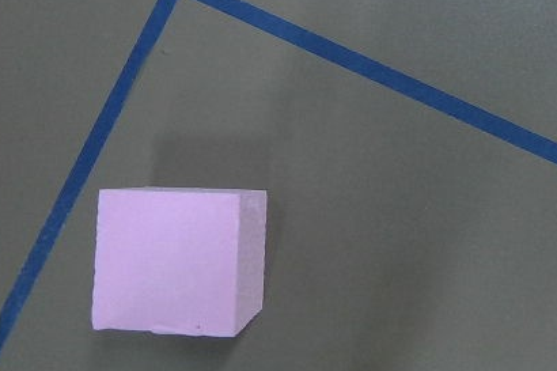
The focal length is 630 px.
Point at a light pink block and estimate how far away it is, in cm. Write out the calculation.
Location: (178, 250)
Endpoints: (95, 258), (262, 264)
Apparent span = √((262 − 95)² + (264 − 258)²) = 167 px
Actual span ≈ 7.8 cm
Depth = focal length × actual span ÷ apparent span = 630 × 7.8 ÷ 167 = 29.4 cm
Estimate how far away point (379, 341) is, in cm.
32.0
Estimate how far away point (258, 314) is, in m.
0.325
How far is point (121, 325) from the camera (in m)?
0.268
